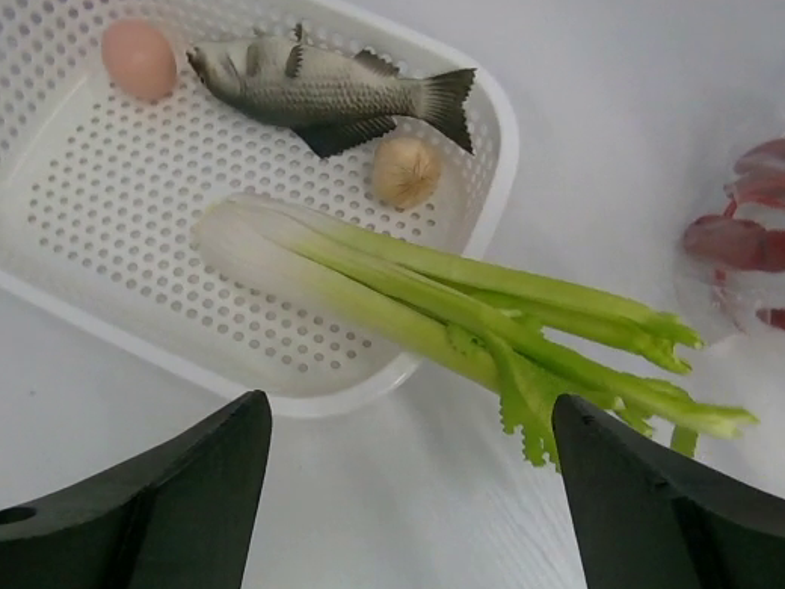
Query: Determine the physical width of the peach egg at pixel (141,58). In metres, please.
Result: Something like 0.046 metres.
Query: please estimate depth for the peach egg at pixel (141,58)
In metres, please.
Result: 0.403 metres.
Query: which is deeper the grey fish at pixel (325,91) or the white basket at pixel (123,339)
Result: It would be the grey fish.
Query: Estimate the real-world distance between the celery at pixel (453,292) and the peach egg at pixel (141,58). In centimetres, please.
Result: My estimate is 30.2 centimetres.
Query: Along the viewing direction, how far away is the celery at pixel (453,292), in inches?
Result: The camera is 10.7 inches from the celery at pixel (453,292).
